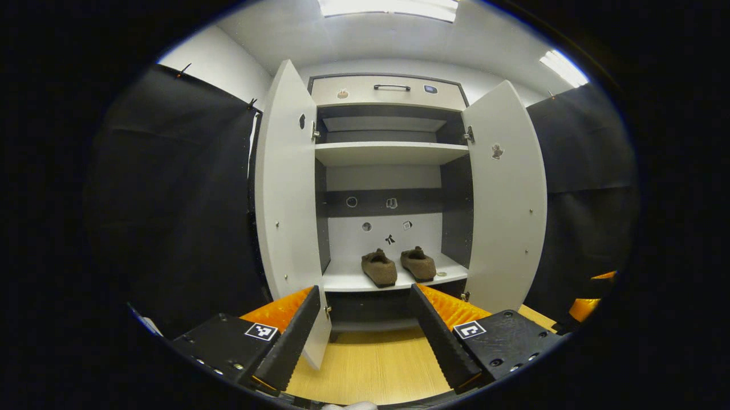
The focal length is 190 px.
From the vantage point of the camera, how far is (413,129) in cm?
69.7

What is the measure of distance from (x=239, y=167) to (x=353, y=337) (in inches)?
44.66

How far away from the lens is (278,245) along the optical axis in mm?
259

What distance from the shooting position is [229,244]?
78.2 cm

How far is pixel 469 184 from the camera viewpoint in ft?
1.69

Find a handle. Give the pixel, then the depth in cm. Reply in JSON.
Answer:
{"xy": [392, 86], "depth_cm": 47.0}

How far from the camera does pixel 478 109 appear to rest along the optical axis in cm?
37.4

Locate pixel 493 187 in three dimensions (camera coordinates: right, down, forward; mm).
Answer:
(336, -61, 383)

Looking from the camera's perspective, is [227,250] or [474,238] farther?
[227,250]

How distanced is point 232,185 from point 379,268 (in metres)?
0.91

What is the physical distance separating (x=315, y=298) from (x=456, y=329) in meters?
0.12

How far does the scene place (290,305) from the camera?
0.11m

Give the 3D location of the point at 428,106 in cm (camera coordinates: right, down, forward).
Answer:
(20.7, -36.8, 47.5)

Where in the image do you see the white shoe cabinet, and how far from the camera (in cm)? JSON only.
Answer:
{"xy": [390, 154], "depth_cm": 56.3}

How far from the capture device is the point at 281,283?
246mm

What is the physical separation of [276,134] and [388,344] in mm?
796

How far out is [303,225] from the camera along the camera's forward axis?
393 millimetres

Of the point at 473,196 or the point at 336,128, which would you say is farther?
the point at 336,128

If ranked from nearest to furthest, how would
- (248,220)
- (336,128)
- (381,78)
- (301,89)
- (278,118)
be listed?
1. (278,118)
2. (301,89)
3. (381,78)
4. (336,128)
5. (248,220)
